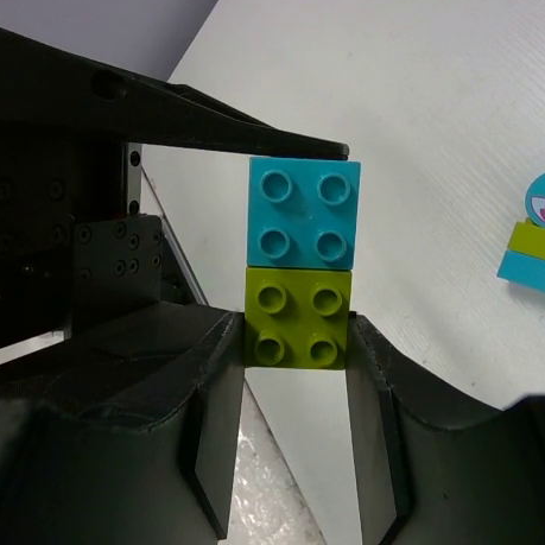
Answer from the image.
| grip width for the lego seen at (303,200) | 3.1 centimeters. |
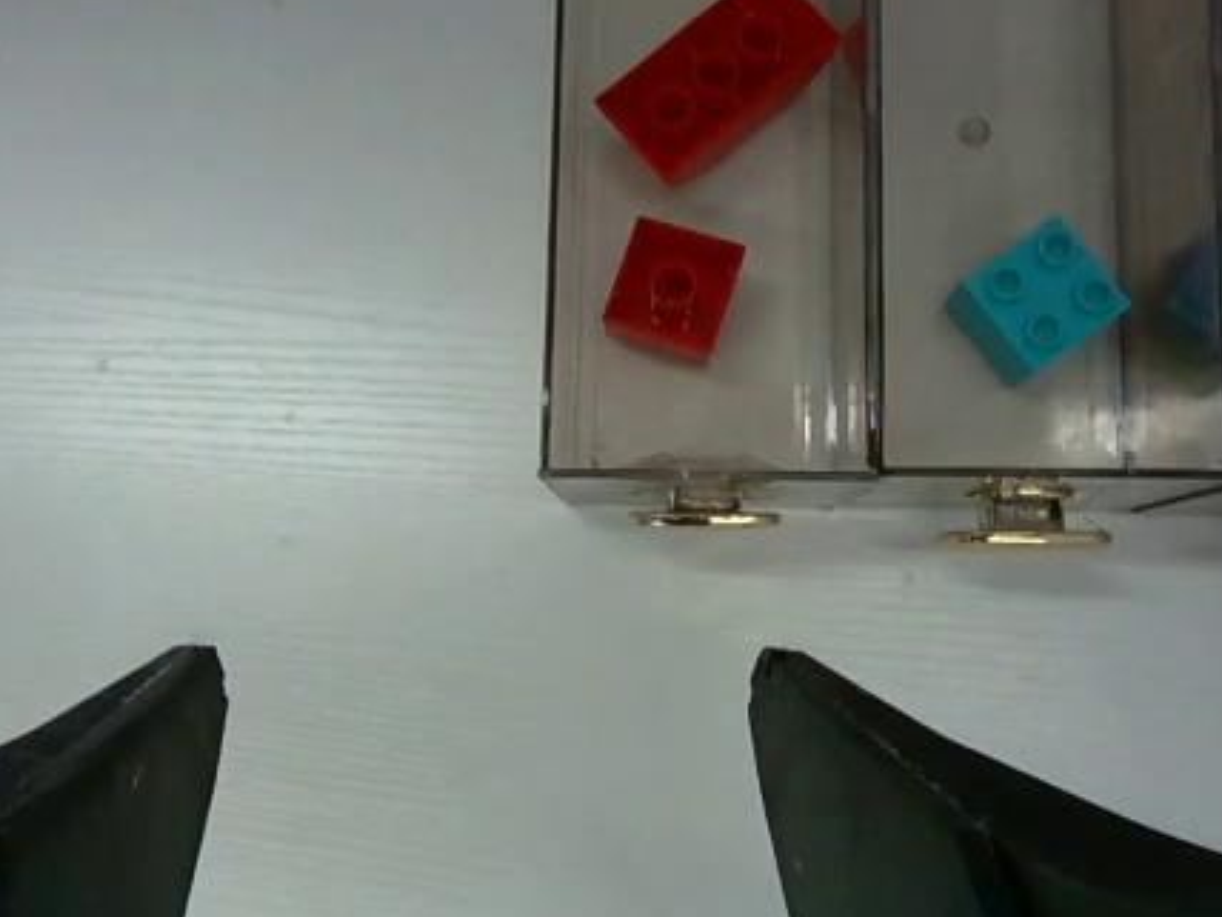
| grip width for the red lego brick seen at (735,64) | 3.4 centimeters. |
